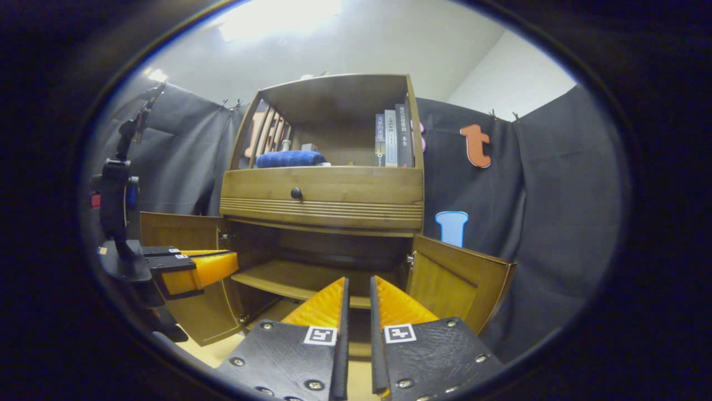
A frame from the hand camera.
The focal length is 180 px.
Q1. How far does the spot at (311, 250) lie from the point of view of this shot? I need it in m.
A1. Approx. 0.659 m

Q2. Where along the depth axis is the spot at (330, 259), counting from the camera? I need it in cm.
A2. Approx. 64.6 cm

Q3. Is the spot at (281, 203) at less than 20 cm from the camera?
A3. No

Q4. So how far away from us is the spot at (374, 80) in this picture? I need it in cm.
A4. Approx. 47.7 cm

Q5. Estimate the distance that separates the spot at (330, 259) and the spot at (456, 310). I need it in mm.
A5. Approx. 559 mm

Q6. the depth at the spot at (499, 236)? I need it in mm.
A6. Approx. 679 mm

